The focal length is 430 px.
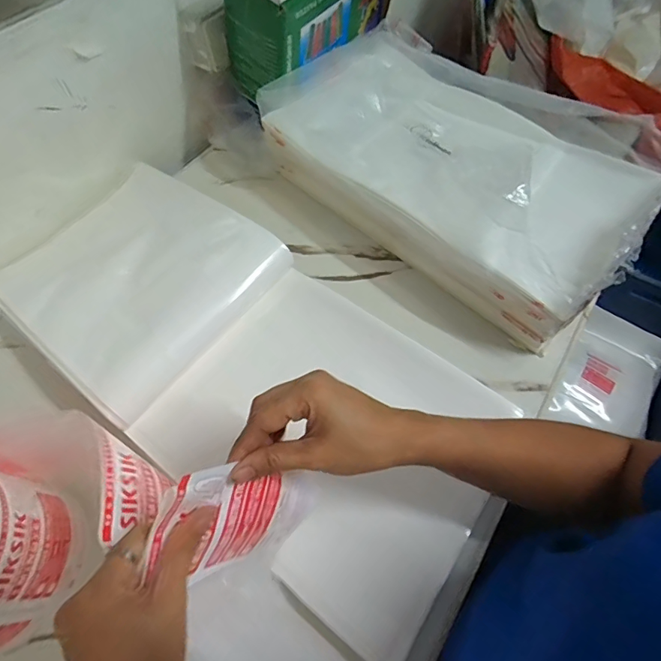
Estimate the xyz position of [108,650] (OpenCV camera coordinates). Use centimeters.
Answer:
(-11.4, 16.3, 23.7)

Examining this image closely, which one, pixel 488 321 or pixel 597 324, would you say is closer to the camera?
pixel 488 321

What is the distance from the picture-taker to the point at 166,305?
0.488m

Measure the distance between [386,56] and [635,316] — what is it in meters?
0.964

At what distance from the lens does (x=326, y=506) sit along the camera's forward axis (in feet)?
1.397

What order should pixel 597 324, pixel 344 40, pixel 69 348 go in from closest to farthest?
pixel 69 348
pixel 344 40
pixel 597 324

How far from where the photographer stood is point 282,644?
337mm

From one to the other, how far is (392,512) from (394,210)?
0.326 metres

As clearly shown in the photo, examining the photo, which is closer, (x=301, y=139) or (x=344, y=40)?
(x=301, y=139)

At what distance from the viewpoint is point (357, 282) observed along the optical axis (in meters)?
0.552

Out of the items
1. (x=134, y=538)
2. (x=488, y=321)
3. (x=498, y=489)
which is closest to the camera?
(x=134, y=538)

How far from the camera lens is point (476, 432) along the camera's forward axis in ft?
1.096

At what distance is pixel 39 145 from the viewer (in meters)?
0.520

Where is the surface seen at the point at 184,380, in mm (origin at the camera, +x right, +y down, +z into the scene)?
(-154, 52, 467)

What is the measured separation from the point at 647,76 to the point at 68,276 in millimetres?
1338

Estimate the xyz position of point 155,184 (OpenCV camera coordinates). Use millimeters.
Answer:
(-238, -200, 583)

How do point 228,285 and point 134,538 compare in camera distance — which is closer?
point 134,538

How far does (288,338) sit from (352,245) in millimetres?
167

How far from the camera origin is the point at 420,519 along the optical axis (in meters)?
0.424

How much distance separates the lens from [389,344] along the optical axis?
1.586ft

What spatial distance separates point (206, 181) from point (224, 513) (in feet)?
1.610

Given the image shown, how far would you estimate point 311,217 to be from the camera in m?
0.604

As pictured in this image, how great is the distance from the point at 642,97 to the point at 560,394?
2.535 ft
